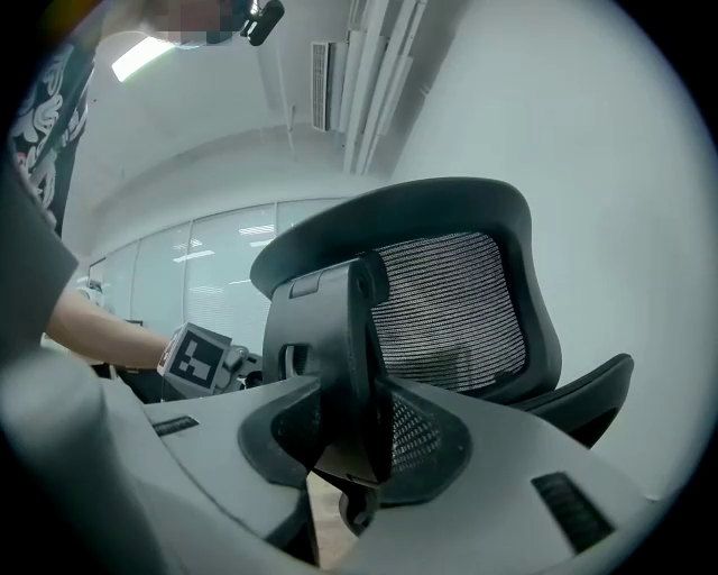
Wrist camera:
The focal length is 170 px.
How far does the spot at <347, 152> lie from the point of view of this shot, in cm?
Estimated at 155cm.

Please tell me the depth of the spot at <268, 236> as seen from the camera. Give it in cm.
Somewhere near 154cm.

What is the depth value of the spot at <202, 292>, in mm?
1311mm from the camera.

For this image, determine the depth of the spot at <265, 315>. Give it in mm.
It's about 1397mm away.

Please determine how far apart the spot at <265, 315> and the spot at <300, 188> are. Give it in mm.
About 1390mm.

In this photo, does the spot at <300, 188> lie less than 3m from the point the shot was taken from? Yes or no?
yes

